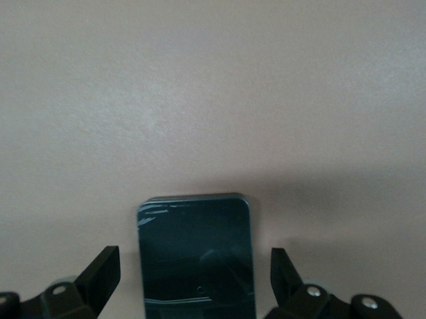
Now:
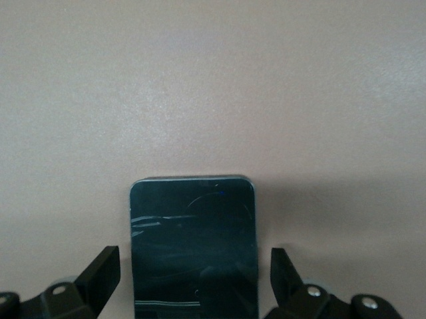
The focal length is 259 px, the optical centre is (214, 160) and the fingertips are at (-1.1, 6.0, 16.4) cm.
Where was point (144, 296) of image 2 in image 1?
[152, 295]
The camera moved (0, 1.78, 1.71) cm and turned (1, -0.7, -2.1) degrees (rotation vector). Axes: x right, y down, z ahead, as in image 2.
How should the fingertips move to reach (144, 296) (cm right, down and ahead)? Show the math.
Same point in image 1: (152, 295)
Lens distortion: too large to triangulate
Depth by eye ≈ 14.6 cm
Right of the camera = (x - centre x) · depth / focal length = (144 - 214) · 14.6 / 259 = -3.9 cm
Down from the camera = (y - centre y) · depth / focal length = (296 - 160) · 14.6 / 259 = 7.7 cm
From the fingertips = (right, down, depth) - fingertips = (-3.9, 7.7, 14.6) - (-1.1, 6.0, 16.4) = (-2.8, 1.7, -1.8) cm
Between the fingers? maybe
